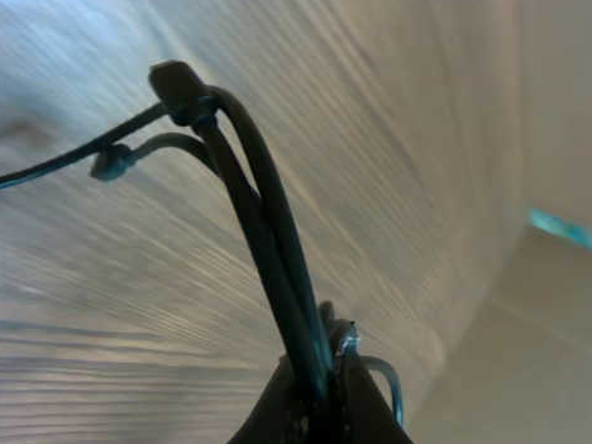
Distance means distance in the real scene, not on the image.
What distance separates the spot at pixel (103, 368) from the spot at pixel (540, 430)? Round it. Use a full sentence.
Going straight from the spot at pixel (103, 368) to the spot at pixel (540, 430) covers 84 cm.
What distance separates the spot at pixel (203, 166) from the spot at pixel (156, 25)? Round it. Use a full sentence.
Going straight from the spot at pixel (203, 166) to the spot at pixel (156, 25) covers 9 cm.
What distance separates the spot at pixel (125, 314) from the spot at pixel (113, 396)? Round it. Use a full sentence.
Going straight from the spot at pixel (125, 314) to the spot at pixel (113, 396) covers 7 cm.
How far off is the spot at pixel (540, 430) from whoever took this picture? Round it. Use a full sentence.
The spot at pixel (540, 430) sits 77 cm from the camera.
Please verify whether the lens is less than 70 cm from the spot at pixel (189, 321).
Yes
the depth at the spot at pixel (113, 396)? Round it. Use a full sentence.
From the lens, the spot at pixel (113, 396) is about 31 cm away.
